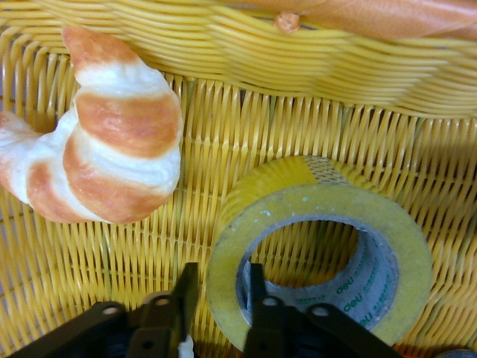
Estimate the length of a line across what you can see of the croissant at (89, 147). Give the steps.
Physical size ≈ 8.9 cm
Edge pixels: (39, 213), (151, 68)
Apparent size = √((151 − 39)² + (213 − 68)²) = 183 px
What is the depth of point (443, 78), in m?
0.121
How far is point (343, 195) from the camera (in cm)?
12.7
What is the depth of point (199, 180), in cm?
17.6
